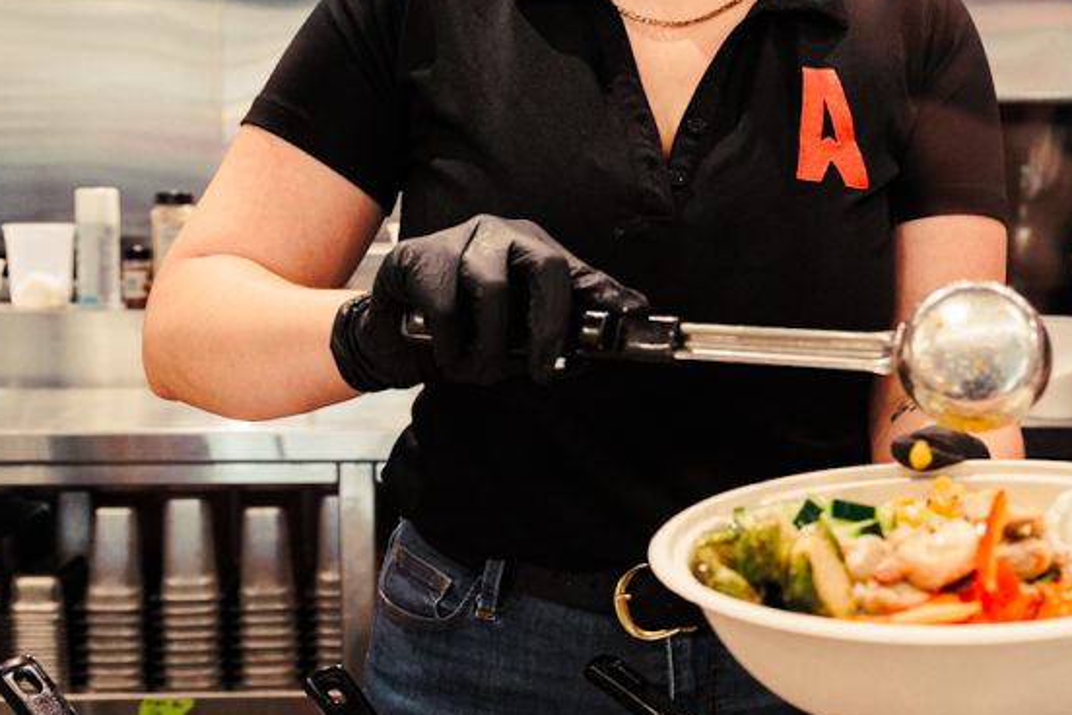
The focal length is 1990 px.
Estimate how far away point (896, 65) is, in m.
1.10
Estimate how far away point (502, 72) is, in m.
1.08
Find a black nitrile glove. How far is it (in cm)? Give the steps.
Location: (470, 307)
Opposite edges: (329, 342), (610, 276)
Span in pixels = sqrt((610 - 329)^2 + (342 - 276)^2) = 289 px
Real span ≈ 12.2 cm
Depth = focal length * real span / span in pixels = 1990 * 12.2 / 289 = 84.0 cm
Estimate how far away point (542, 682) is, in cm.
112.5
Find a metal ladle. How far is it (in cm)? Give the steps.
Location: (925, 350)
Opposite edges: (404, 327), (1047, 360)
Span in pixels = sqrt((1047 - 404)^2 + (360 - 327)^2) = 644 px
Real span ≈ 26.7 cm
Depth = focal length * real span / span in pixels = 1990 * 26.7 / 644 = 82.5 cm
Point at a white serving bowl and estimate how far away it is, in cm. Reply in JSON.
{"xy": [968, 653], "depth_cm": 68.2}
